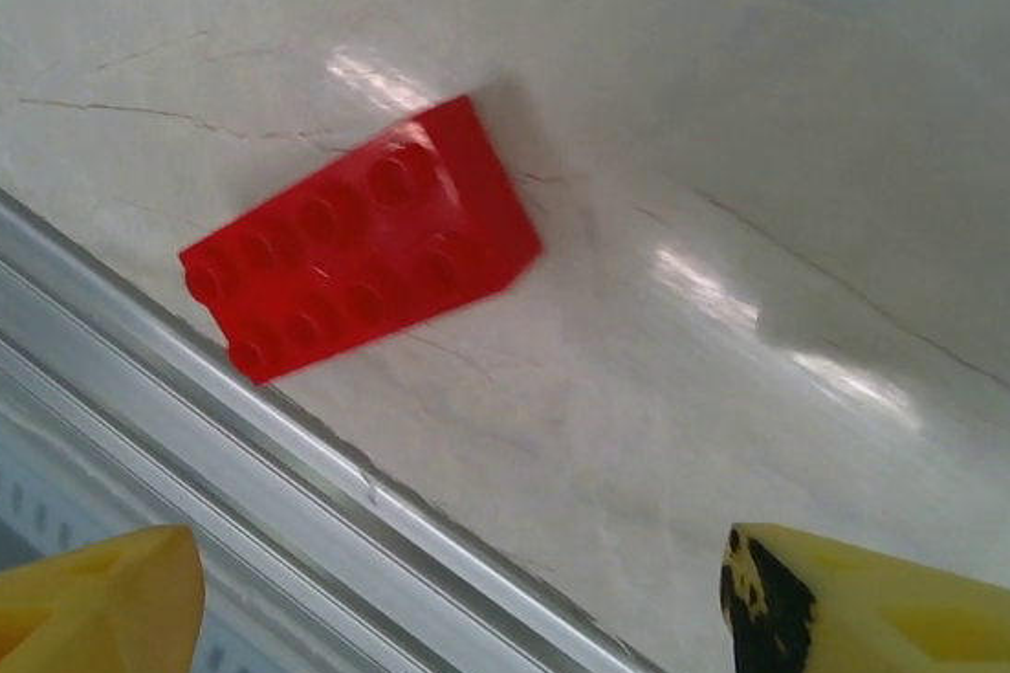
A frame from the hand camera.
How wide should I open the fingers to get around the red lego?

Around 3.0 centimeters, I'd say.

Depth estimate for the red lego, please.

Somewhere near 11.8 centimeters.

